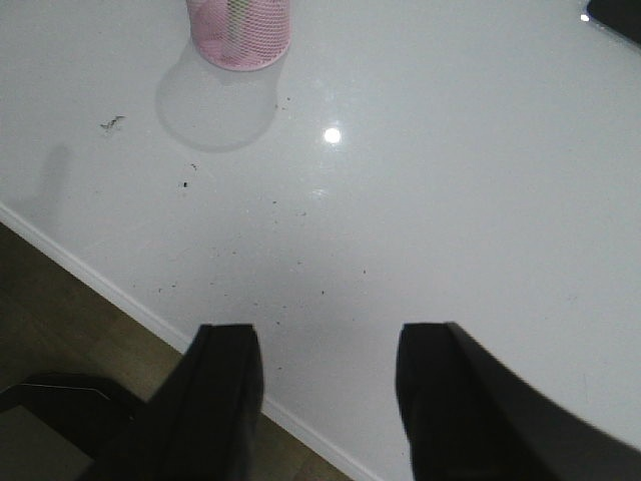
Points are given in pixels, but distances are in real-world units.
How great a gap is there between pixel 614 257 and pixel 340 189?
20.8 centimetres

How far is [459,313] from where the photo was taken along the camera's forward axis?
1.121ft

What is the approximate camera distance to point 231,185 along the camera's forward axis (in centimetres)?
36.3

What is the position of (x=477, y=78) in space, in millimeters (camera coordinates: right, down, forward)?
(135, -126, 418)

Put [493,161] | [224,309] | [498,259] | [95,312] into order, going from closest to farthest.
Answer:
[224,309], [498,259], [493,161], [95,312]

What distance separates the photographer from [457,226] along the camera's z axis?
36.6 cm

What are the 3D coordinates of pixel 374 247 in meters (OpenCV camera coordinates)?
(0.041, 0.013, 0.355)

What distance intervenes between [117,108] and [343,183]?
0.18 metres

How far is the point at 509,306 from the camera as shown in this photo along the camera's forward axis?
346 millimetres

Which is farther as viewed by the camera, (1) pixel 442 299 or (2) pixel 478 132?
(2) pixel 478 132

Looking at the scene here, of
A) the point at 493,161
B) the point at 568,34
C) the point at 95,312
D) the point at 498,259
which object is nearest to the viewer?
the point at 498,259

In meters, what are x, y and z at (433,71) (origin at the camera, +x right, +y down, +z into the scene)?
(0.097, -0.132, 0.417)

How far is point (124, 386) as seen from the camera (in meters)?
1.00

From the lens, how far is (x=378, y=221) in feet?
1.19

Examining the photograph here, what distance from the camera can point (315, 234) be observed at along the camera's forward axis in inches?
13.95

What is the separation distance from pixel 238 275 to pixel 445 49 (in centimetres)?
26.3

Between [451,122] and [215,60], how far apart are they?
196 mm

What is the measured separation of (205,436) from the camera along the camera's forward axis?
0.08 meters

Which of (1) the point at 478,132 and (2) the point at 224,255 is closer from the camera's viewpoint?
(2) the point at 224,255

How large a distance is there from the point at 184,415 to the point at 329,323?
0.25 metres

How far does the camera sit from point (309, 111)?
0.39 meters

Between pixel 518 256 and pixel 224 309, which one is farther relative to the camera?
pixel 518 256

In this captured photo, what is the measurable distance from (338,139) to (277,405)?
7.84 inches
